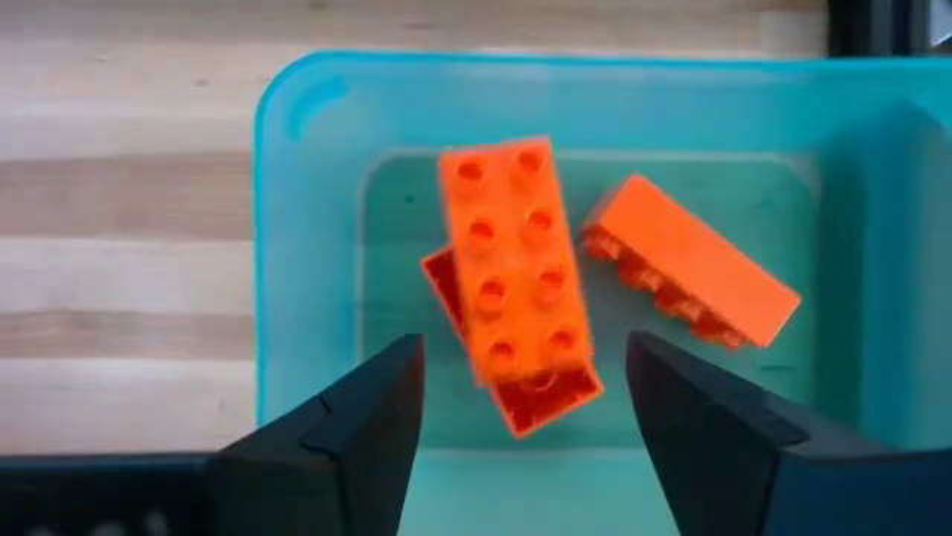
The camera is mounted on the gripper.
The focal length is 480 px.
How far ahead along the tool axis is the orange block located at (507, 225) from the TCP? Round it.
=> Something like 2 centimeters.
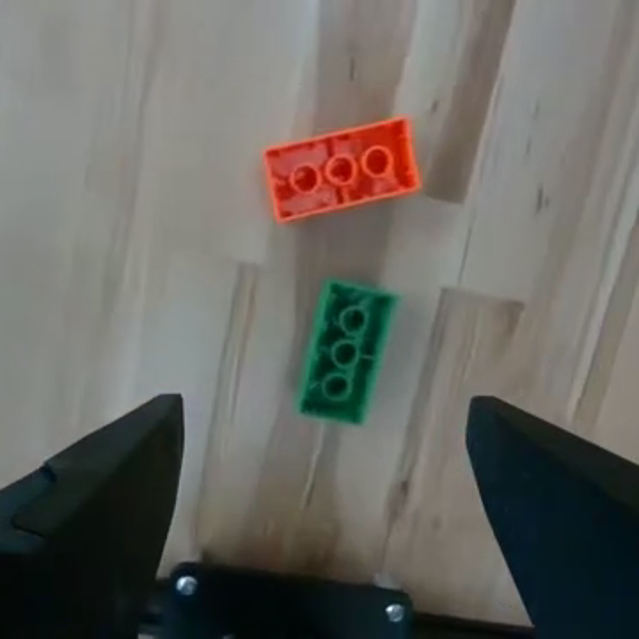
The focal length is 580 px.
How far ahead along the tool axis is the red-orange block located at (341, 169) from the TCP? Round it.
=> Something like 16 centimeters.
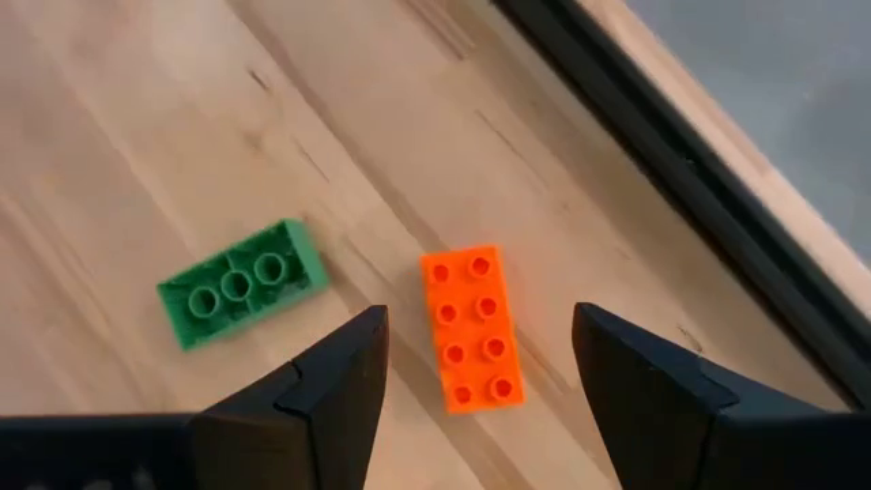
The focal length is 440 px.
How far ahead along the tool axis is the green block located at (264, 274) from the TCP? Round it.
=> Something like 8 centimeters.
